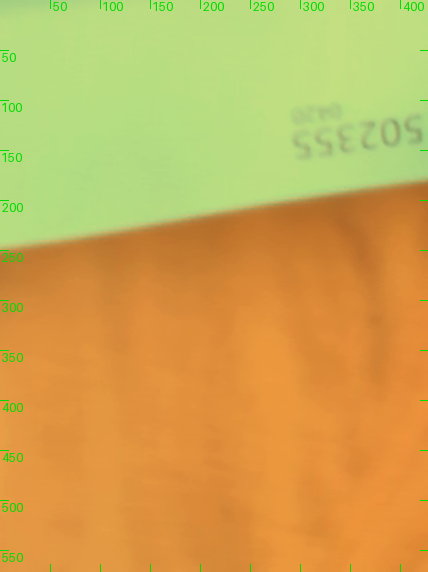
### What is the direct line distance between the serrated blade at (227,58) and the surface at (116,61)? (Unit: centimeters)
~1.3 centimetres.

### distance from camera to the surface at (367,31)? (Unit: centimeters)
~15.2 centimetres.

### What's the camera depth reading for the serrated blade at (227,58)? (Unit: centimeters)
~15.5 centimetres.

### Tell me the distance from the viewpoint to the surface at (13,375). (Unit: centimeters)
~16.7 centimetres.

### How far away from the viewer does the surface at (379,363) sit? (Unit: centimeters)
~16.5 centimetres.

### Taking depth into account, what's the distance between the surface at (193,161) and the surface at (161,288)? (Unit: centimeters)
~1.8 centimetres.

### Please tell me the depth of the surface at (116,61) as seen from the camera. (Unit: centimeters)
~15.7 centimetres.

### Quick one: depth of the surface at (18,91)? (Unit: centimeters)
~15.8 centimetres.

